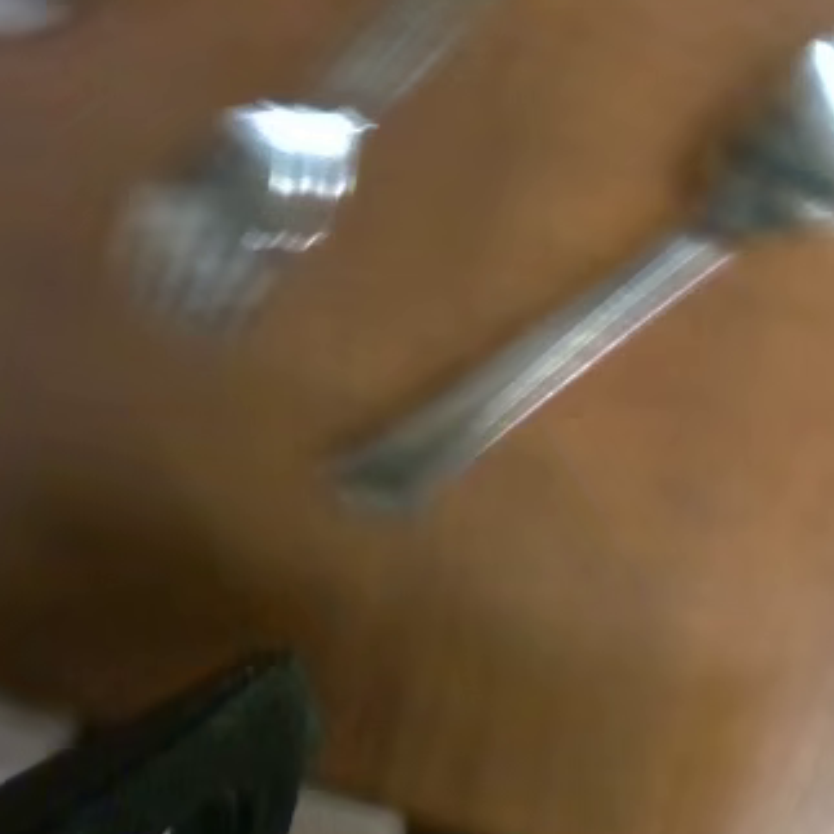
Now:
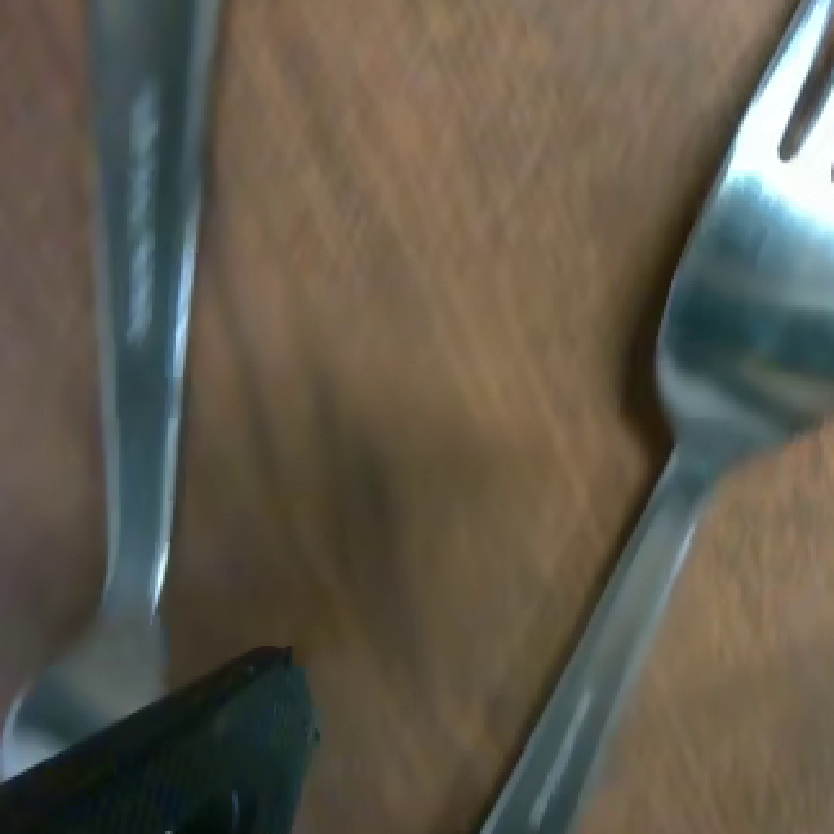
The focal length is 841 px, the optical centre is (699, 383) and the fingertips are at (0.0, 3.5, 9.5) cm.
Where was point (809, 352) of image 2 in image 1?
[831, 188]
